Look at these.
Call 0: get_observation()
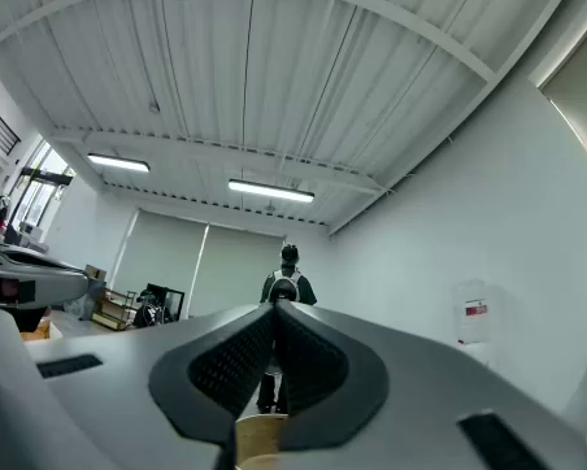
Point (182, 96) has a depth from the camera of 1.59 metres.
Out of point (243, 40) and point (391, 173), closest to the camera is point (243, 40).
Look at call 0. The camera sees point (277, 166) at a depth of 2.46 metres.
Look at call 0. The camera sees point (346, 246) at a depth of 3.82 metres.
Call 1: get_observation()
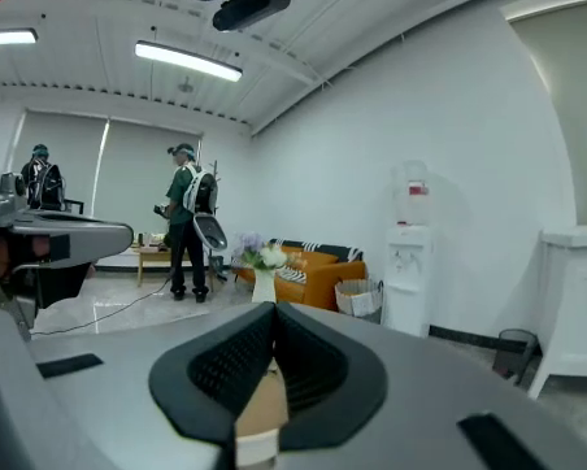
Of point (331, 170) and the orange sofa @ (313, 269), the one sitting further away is point (331, 170).
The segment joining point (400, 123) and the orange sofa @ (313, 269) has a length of 1.49 metres.
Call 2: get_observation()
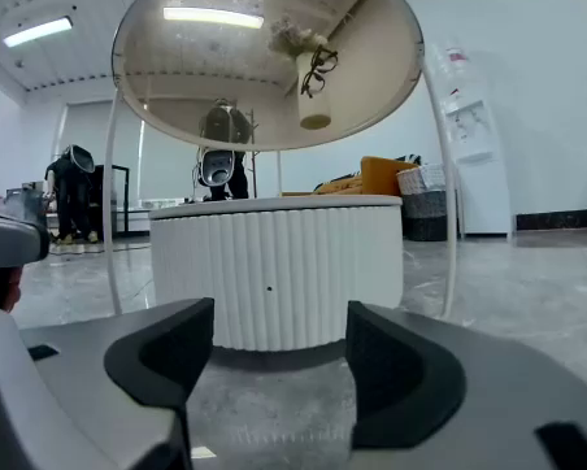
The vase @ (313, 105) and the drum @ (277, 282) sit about 0.44 metres from each other.
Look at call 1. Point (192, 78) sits 2.07 metres from the camera.
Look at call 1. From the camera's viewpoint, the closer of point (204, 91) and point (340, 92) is point (340, 92).
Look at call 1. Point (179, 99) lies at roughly 2.52 metres from the camera.
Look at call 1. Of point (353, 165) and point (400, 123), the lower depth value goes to point (400, 123).
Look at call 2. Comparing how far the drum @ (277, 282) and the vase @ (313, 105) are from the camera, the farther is the vase.
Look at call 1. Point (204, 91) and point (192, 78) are 0.35 metres apart.
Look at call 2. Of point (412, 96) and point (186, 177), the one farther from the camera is point (186, 177).
